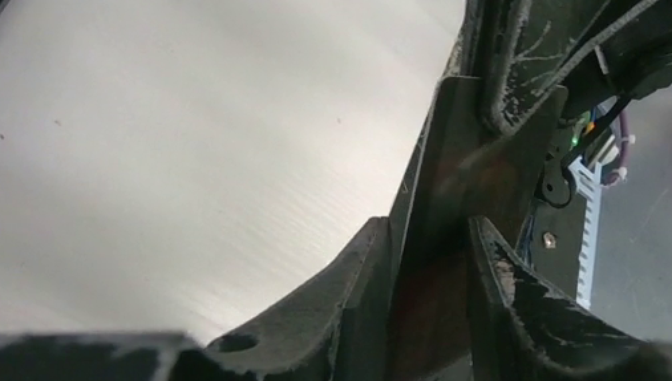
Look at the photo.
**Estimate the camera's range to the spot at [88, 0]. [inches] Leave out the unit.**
11.6

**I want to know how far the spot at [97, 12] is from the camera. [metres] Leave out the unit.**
0.295

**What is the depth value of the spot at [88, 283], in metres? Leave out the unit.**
0.253

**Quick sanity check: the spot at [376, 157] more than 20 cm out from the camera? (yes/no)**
Yes

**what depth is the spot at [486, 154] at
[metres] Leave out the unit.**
0.132

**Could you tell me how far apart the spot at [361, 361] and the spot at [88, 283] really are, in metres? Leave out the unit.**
0.193

